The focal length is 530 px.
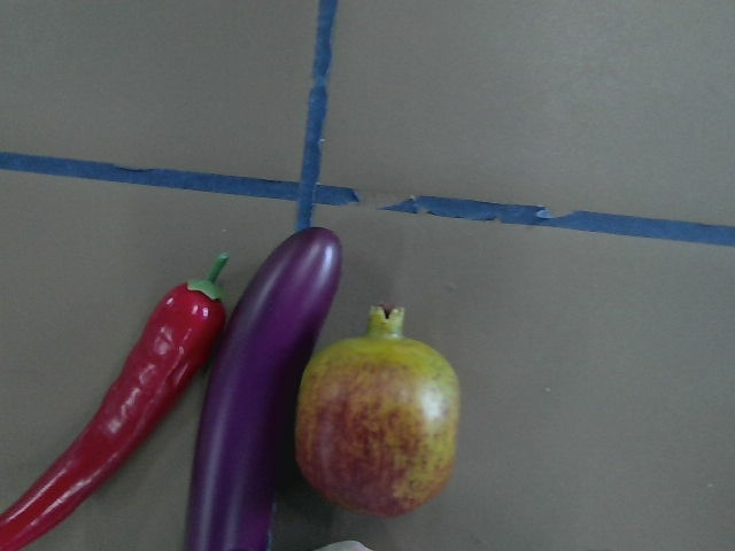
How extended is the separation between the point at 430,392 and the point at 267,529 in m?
0.116

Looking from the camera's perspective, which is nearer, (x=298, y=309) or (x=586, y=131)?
(x=298, y=309)

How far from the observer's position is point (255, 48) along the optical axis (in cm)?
29.3

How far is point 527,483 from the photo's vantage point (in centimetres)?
26.8

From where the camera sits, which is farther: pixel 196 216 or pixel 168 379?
pixel 196 216

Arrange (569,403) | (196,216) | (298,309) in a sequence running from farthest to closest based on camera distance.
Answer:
(196,216) → (569,403) → (298,309)

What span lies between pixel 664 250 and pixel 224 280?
0.229 m

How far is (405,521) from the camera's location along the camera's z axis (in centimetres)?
27.1

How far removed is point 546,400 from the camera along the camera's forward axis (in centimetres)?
27.0

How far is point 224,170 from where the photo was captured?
29.0 cm

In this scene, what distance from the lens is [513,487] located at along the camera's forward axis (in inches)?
10.58

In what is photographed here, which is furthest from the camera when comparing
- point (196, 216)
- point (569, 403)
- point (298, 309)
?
point (196, 216)

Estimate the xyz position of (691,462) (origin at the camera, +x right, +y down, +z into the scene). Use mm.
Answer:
(160, 94, 263)

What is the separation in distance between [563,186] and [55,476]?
0.293 m

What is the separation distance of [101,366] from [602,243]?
0.273 m

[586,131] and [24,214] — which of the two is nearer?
[586,131]

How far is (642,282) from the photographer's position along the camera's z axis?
270mm

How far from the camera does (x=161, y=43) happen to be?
0.978 ft

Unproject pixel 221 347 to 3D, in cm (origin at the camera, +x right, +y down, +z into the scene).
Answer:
(-7.2, 3.6, 25.8)

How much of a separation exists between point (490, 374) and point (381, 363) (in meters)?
0.085

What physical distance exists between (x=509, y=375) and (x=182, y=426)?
0.174 m

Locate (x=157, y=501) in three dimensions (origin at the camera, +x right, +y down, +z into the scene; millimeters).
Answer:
(-112, 121, 281)

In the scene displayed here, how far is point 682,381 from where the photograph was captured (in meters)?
0.265
